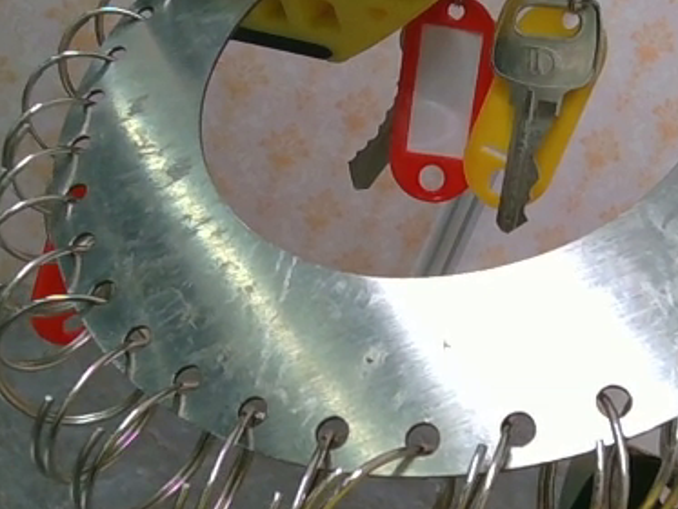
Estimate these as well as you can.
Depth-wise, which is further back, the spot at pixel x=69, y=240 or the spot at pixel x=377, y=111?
spot at pixel x=377, y=111
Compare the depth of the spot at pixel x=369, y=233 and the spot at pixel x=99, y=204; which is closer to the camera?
spot at pixel x=99, y=204
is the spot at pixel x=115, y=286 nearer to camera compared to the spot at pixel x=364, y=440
no
